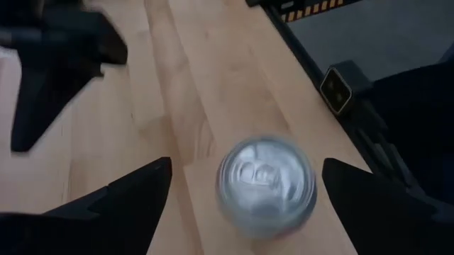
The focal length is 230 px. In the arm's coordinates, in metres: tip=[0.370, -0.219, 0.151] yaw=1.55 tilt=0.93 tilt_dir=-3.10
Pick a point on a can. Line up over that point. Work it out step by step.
Can: pixel (265, 177)
Where the gripper would land: (251, 189)
Error right in the image: about 0.009 m
Error up in the image: about 0.006 m
Image right, in the arm's axes = (cos(yaw), sin(yaw)) = (cos(1.55), sin(1.55)) = (0.021, 1.000)
Image up, in the arm's axes = (-sin(yaw), cos(yaw)) = (-1.000, 0.021)
Move = error right * image right + error up * image up = 0.009 * (0.021, 1.000) + 0.006 * (-1.000, 0.021) = (-0.006, 0.009) m
Goal = tip + move = (0.370, -0.219) + (-0.006, 0.009) = (0.364, -0.210) m
Length of the move = sqrt((-0.006)^2 + 0.009^2) = 0.011 m
Lined up already (within 0.02 m)? 0.011 < 0.02, so yes
